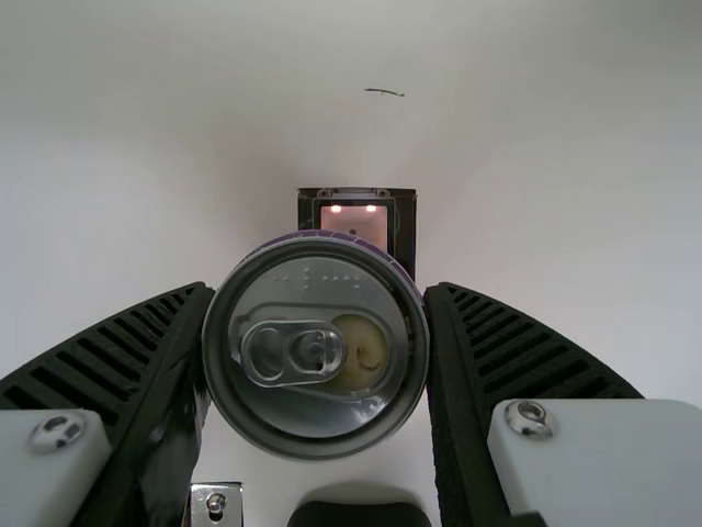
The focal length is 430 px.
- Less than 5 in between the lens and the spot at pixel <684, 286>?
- No.
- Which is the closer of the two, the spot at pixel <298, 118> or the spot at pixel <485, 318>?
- The spot at pixel <485, 318>.
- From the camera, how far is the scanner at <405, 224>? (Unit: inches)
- 10 in.
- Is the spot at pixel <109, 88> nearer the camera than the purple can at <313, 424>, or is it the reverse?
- The purple can at <313, 424>.
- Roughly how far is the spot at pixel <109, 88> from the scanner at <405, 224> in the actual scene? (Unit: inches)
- 8 in.
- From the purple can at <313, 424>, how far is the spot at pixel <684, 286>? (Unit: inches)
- 11 in.
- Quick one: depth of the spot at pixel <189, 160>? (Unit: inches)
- 10 in.
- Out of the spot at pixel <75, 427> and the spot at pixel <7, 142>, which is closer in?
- The spot at pixel <75, 427>.
